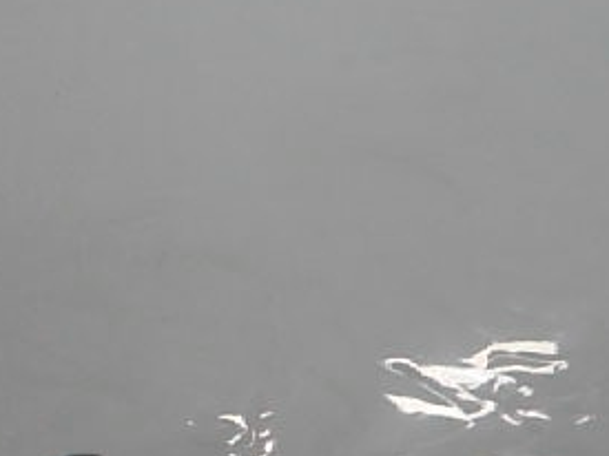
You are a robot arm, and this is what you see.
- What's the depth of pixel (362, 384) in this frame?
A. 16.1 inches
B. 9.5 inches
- B. 9.5 inches
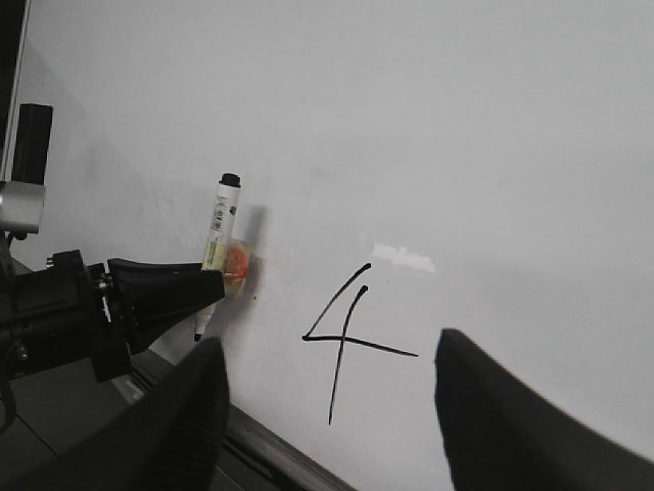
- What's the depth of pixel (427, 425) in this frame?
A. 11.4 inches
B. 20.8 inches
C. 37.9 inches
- A. 11.4 inches
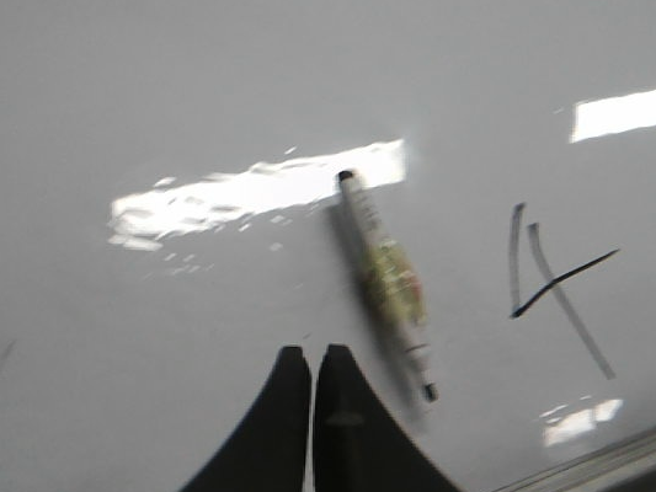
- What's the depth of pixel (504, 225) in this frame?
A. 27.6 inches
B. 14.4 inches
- B. 14.4 inches
